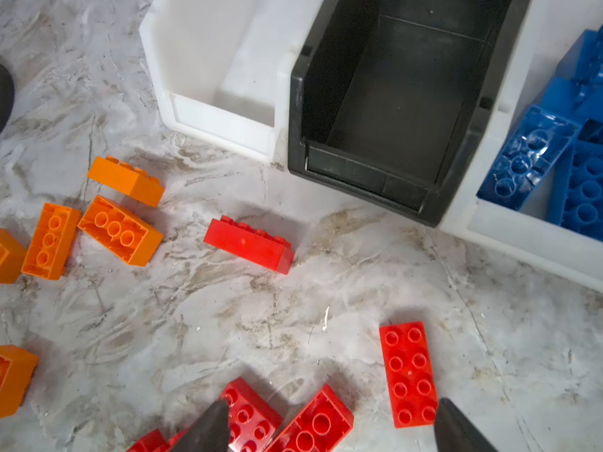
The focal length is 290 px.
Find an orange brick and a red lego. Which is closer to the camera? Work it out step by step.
Orange brick: at (132, 240), depth: about 24.2 cm
Red lego: at (319, 427), depth: about 20.3 cm
Depths: 20.3 < 24.2
Closer to the camera: red lego
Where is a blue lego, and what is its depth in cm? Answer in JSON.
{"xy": [589, 165], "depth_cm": 20.4}
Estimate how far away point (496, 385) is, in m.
0.208
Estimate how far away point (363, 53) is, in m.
0.253
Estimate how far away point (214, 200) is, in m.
0.262
